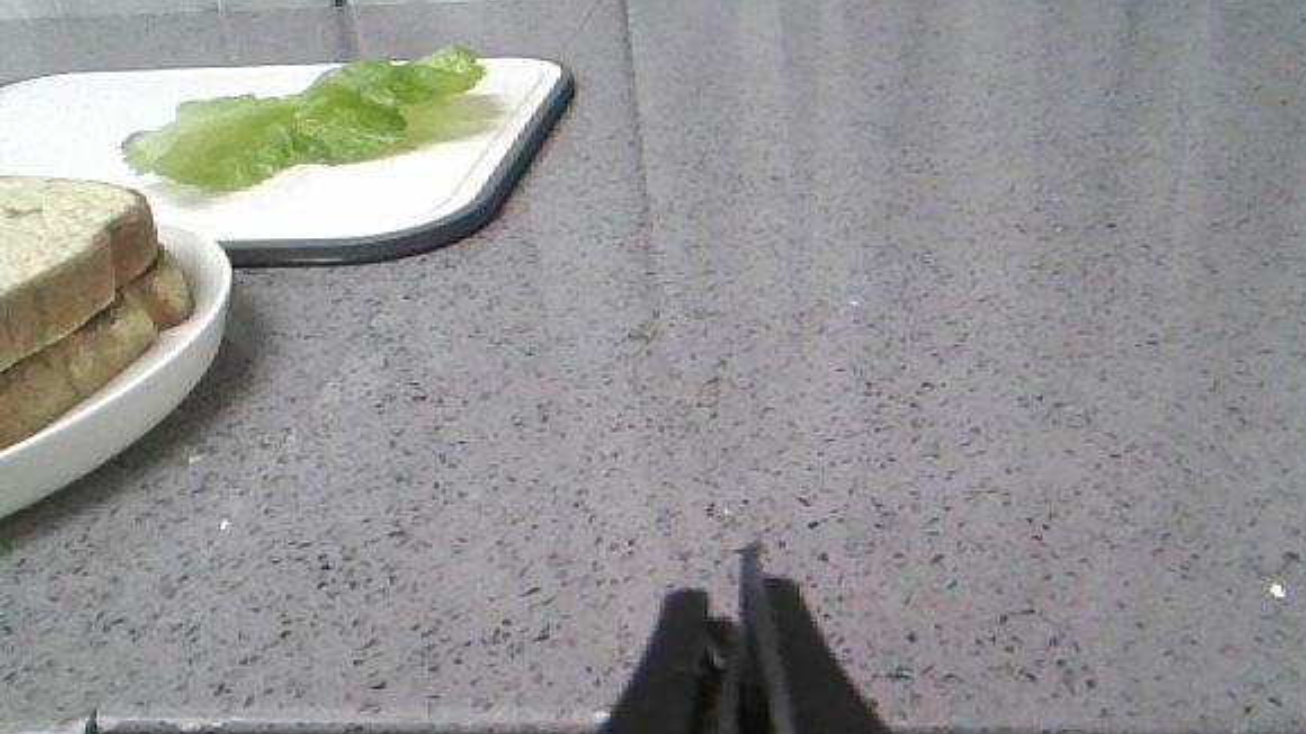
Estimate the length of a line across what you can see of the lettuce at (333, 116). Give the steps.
Actual span ≈ 14.3 cm
Edges: (131, 166), (476, 81)
Span in pixels = √((476 - 131)² + (166 - 81)²) = 355 px
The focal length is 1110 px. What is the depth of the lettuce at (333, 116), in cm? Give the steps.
Distance from the camera = focal length · actual span / span in pixels = 1110 · 14.3 / 355 = 44.7 cm
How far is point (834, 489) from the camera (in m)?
0.256
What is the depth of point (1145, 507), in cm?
24.5
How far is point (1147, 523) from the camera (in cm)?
23.9
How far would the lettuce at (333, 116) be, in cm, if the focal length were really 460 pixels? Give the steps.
Distance from the camera = focal length · actual span / span in pixels = 460 · 14.3 / 355 = 18.5 cm
